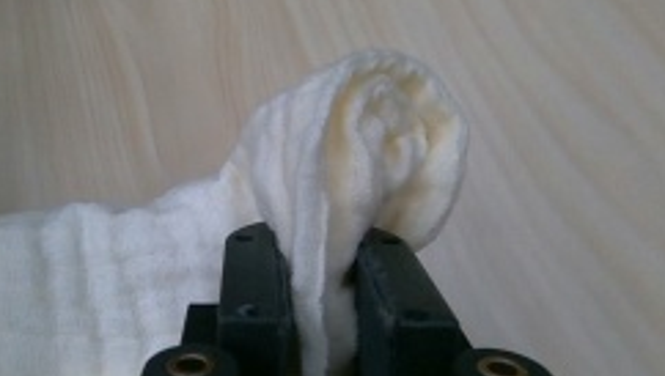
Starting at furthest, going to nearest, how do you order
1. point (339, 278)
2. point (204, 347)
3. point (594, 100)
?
1. point (594, 100)
2. point (339, 278)
3. point (204, 347)

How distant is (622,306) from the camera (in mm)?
176

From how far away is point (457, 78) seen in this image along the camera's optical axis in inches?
8.57

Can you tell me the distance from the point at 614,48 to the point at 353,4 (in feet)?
0.306

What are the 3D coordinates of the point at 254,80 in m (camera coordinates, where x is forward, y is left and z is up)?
(0.215, 0.029, 0.038)

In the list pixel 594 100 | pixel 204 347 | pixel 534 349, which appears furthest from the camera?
pixel 594 100

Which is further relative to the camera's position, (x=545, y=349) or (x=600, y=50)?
(x=600, y=50)

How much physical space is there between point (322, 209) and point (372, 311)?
0.020 m

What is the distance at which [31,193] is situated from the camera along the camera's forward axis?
18.7 cm

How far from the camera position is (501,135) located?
20.5cm

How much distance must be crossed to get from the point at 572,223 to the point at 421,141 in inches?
3.76

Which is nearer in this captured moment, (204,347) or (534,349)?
(204,347)

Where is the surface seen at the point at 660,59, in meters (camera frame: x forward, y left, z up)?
(0.225, -0.111, 0.044)

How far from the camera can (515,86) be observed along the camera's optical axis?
0.216m

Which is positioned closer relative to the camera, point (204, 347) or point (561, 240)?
point (204, 347)

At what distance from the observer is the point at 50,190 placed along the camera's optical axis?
0.616 feet

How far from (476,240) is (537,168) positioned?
3.4 centimetres

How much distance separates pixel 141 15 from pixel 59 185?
0.081 meters

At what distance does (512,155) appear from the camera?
0.662 ft

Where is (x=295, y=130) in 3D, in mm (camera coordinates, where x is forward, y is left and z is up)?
(101, 7, 10)

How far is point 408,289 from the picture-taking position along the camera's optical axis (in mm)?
80

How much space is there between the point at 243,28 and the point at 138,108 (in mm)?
52

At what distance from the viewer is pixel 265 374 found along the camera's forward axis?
7.0 cm
